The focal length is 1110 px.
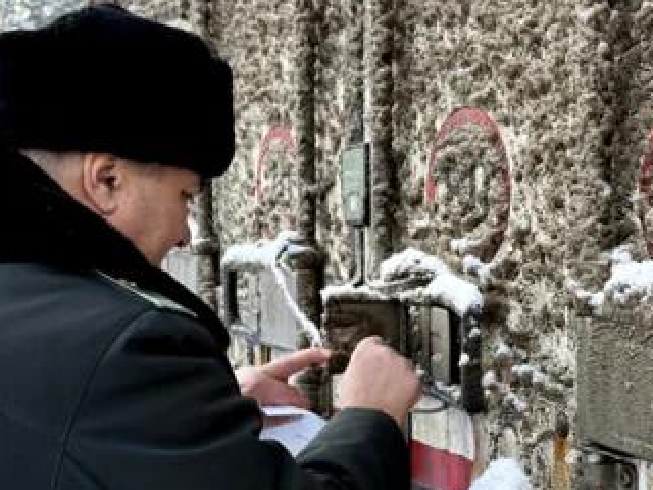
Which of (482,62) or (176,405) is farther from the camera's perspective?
(482,62)

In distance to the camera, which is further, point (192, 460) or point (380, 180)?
point (380, 180)

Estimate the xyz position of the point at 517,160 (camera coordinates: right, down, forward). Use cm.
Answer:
(53, -24, 307)

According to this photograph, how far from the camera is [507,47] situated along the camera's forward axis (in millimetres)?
3122

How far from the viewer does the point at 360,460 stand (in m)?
1.73

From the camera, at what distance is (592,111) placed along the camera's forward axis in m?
2.64

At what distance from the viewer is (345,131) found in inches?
164

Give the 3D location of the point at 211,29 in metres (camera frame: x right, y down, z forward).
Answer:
(-0.54, -1.04, 5.59)

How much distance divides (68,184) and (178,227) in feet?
0.70

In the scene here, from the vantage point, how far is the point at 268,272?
4794mm

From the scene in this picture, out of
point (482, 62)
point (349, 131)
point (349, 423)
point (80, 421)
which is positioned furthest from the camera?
point (349, 131)

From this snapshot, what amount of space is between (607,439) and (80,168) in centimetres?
141

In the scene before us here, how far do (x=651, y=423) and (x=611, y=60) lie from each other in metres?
0.87

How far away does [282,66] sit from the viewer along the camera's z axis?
480 centimetres

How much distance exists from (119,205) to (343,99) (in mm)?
2496

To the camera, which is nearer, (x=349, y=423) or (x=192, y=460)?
(x=192, y=460)

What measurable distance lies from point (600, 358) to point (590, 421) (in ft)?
0.55

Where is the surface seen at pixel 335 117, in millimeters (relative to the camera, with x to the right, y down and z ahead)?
(43, -484, 4317)

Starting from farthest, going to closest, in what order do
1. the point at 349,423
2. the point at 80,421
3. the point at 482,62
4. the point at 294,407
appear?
the point at 482,62
the point at 294,407
the point at 349,423
the point at 80,421

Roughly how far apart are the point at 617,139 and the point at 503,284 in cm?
66

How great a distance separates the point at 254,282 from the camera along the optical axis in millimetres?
5039

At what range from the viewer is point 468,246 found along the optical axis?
3307 mm

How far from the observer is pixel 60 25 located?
68.8 inches
